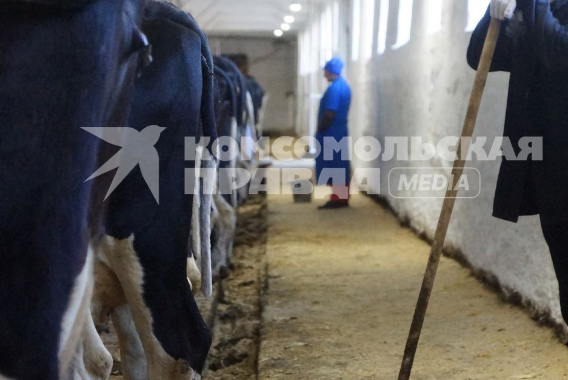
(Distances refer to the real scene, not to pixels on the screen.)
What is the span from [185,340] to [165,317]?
0.35ft

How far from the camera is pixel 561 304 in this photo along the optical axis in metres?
3.95

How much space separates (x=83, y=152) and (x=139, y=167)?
1.18 m

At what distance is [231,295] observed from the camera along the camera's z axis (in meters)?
7.33

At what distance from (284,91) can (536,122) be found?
3895 centimetres

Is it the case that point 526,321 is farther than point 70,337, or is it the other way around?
point 526,321

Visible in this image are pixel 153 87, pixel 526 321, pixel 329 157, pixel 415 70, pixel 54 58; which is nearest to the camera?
pixel 54 58

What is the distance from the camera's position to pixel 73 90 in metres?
1.72

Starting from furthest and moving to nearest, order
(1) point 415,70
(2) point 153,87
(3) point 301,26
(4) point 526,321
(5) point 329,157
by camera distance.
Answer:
(3) point 301,26 > (5) point 329,157 > (1) point 415,70 > (4) point 526,321 > (2) point 153,87

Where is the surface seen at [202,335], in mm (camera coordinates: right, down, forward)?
(-265, 477, 3193)

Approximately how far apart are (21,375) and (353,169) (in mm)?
15134

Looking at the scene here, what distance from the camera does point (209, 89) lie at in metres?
3.34

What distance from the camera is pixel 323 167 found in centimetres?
1390

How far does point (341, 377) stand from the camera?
16.1 feet

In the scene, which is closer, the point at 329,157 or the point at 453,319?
the point at 453,319

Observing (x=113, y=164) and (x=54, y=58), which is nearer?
(x=54, y=58)

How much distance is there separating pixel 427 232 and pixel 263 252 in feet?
5.52

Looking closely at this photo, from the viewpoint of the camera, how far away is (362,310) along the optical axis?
648cm

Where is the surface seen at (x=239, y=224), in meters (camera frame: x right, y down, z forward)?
(-0.52, 0.41, 11.54)

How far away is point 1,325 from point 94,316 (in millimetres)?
1962

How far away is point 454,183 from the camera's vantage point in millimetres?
4026

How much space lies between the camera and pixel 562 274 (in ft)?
12.8

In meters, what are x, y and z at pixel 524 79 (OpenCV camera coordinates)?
(0.99, -0.45, 3.95)
